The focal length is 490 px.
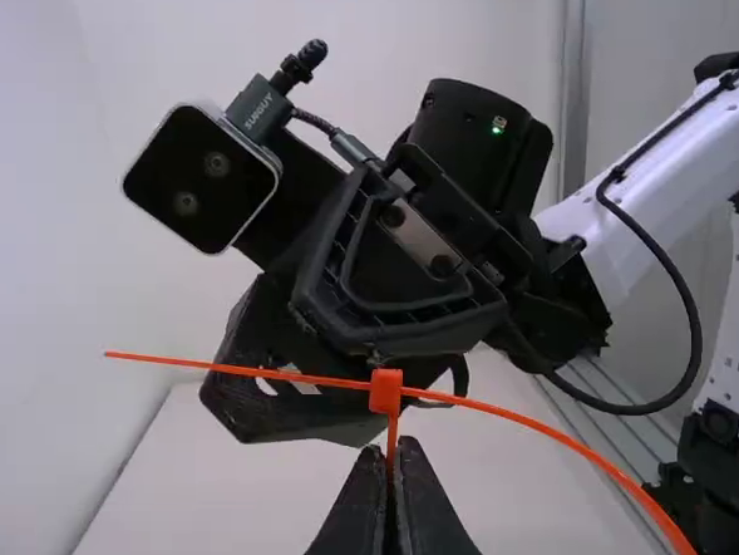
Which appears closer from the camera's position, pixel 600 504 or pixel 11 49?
pixel 600 504

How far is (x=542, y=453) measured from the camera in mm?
683

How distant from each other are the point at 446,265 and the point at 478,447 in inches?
24.50

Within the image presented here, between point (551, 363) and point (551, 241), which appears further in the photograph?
point (551, 241)

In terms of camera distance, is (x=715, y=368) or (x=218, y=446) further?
(x=218, y=446)

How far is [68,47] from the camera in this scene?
0.783m

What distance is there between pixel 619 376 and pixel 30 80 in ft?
3.200

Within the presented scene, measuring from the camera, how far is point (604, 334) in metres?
0.281

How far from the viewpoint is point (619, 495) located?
59.2 cm

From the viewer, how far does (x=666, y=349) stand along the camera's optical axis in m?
1.047

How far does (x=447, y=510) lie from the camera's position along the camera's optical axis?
66mm

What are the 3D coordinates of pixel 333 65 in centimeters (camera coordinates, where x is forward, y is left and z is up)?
(82.8, 6.0, 35.4)

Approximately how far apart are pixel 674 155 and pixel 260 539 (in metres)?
0.585

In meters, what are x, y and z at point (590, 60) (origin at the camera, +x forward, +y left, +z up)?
(0.844, -0.386, 0.379)

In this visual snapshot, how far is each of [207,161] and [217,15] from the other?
0.746 m

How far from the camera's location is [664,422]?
2.178ft

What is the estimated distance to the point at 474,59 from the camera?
839 millimetres
